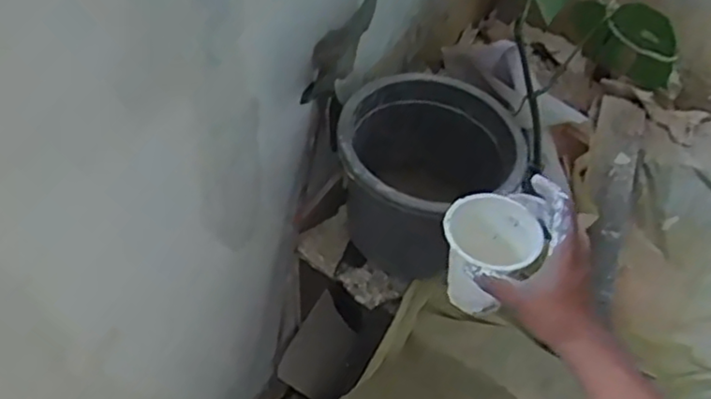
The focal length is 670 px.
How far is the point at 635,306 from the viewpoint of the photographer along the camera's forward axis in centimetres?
133.2

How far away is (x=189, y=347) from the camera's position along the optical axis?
1.17 metres

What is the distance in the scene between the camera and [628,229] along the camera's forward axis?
4.637ft

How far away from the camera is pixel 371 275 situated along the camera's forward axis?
1202 millimetres

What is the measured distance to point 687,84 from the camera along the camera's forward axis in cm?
145.1

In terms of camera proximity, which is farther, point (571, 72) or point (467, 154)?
point (571, 72)

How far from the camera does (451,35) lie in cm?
149.0

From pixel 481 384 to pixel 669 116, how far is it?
2.411ft

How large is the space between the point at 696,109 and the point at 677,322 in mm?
469

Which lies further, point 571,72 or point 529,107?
point 571,72

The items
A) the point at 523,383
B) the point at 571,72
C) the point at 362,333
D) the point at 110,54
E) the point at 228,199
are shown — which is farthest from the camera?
the point at 362,333

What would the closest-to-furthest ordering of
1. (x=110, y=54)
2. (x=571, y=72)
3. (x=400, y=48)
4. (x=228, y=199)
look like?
(x=110, y=54) → (x=228, y=199) → (x=400, y=48) → (x=571, y=72)

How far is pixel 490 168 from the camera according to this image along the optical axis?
3.880ft

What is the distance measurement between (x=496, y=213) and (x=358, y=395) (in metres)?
0.80

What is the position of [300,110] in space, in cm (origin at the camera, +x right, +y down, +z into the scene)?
(-8.4, -13.5, 103.3)

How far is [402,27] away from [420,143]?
0.29 meters

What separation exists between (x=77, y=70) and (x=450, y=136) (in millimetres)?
685

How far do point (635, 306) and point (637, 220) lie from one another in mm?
196

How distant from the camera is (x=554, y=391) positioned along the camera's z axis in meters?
1.11

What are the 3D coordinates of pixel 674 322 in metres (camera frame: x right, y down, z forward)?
(0.621, 0.239, 1.284)

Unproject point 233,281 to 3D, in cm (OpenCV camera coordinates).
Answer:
(-20.7, 14.0, 114.4)

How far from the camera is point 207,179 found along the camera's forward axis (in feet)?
3.08

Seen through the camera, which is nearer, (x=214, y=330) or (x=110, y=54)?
(x=110, y=54)
